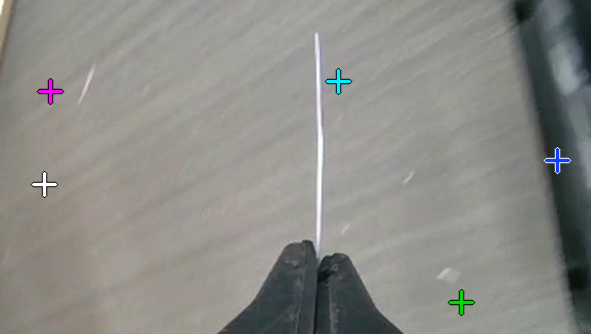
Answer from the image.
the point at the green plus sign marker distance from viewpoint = 317 millimetres.
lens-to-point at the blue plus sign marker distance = 219 millimetres.
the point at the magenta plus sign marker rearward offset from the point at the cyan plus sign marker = 152 millimetres.
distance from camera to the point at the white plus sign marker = 517 millimetres.
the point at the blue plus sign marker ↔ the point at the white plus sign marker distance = 399 millimetres.
